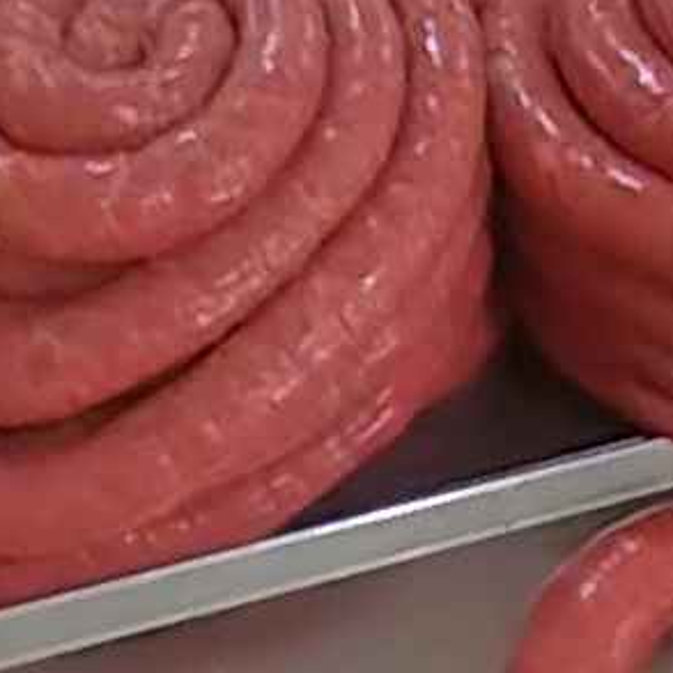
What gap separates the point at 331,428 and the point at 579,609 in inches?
4.55

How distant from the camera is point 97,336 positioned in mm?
584

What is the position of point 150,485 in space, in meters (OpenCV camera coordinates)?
(-0.066, 0.053, 0.572)

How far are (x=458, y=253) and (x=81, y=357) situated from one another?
0.496 ft

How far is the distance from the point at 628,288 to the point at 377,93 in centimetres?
12.6

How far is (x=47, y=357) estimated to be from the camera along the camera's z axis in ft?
1.92

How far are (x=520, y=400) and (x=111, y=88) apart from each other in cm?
24.8

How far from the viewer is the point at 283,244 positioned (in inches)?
23.02

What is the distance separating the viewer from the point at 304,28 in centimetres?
61.7

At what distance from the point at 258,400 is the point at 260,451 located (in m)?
0.03

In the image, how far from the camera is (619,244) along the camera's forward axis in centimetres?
61.1

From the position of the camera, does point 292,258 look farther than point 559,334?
No

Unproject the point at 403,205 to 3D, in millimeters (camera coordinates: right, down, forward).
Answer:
(25, -50, 600)

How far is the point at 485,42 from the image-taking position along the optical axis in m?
0.66

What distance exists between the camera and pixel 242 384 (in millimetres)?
569

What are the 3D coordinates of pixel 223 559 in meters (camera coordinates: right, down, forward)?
(-0.043, 0.084, 0.609)

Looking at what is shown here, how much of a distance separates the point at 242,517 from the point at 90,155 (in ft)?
0.49

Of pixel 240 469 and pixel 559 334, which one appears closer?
pixel 240 469

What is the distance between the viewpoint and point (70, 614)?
599mm

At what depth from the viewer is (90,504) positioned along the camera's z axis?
0.58 metres
